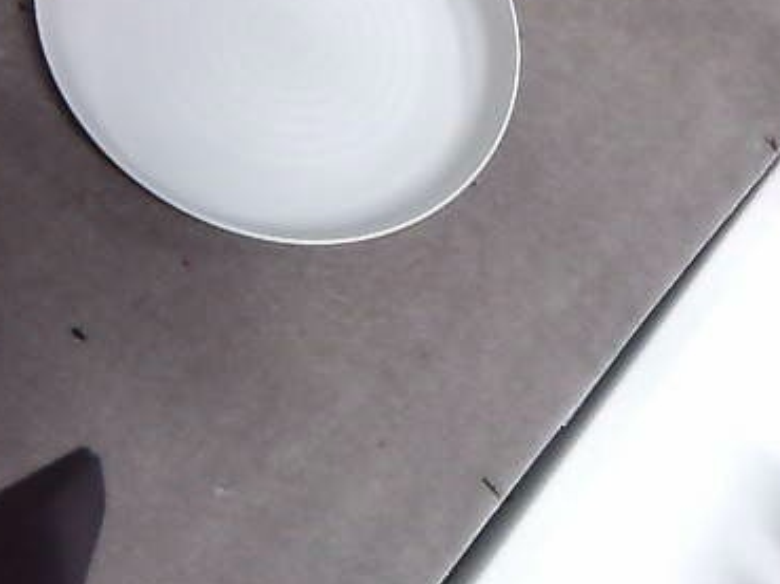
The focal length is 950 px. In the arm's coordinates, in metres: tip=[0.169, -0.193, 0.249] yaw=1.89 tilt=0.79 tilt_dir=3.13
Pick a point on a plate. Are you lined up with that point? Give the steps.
Plate: at (277, 15)
Where the gripper would land if it went straight down: (255, 563)
Error right in the image ≈ -0.009 m, ignoring height (the point only appears right of the landing spot because of the viewpoint)
Error up in the image ≈ 0.206 m
Image right, in the arm's axes = (cos(yaw), sin(yaw)) = (cos(1.89), sin(1.89)) = (-0.314, 0.949)
Image up, in the arm's axes = (-sin(yaw), cos(yaw)) = (-0.949, -0.314)
Move = error right · image right + error up · image up = -0.009 · (-0.314, 0.949) + 0.206 · (-0.949, -0.314) = (-0.193, -0.073) m
Target = tip + move = (0.169, -0.193) + (-0.193, -0.073) = (-0.024, -0.266) m
Length of the move = √((-0.193)² + (-0.073)²) = 0.206 m
Lined up (within 0.02 m)? 0.206 ≥ 0.02, so no
